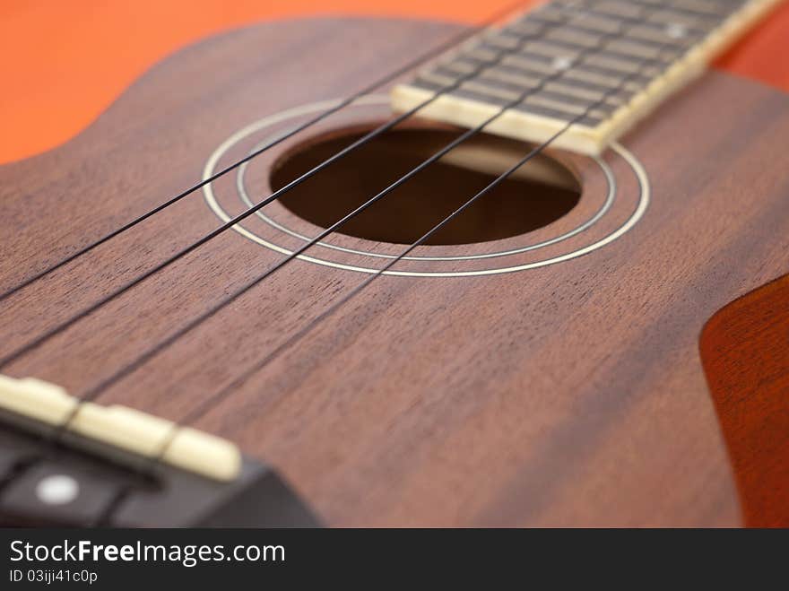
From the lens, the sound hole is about 30.3 centimetres away.
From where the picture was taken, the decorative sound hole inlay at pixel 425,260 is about 23.9 centimetres away.
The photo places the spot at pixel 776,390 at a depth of 25.7 centimetres.
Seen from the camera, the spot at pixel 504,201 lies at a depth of 29.9 centimetres.
